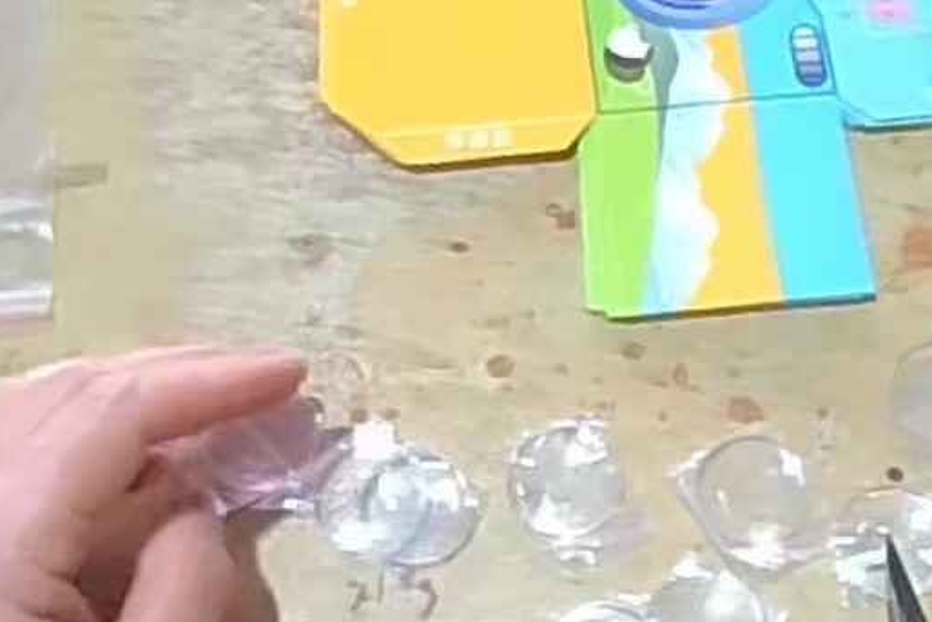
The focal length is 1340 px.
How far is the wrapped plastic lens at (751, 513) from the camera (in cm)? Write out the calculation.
Edge pixels: (721, 441), (791, 569)
True span ≈ 3.8 cm
Apparent span = √((791 − 721)² + (569 − 441)²) = 146 px
Depth = focal length × true span ÷ apparent span = 1340 × 3.8 ÷ 146 = 34.9 cm
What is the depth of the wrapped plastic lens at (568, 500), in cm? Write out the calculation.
Edge pixels: (567, 418), (567, 561)
True span ≈ 3.7 cm
Apparent span = 561 − 418 = 143 px
Depth = focal length × true span ÷ apparent span = 1340 × 3.7 ÷ 143 = 34.7 cm
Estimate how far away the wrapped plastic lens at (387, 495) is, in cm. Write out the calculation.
Edge pixels: (332, 469), (471, 537)
True span ≈ 4.1 cm
Apparent span = √((471 − 332)² + (537 − 469)²) = 155 px
Depth = focal length × true span ÷ apparent span = 1340 × 4.1 ÷ 155 = 35.4 cm
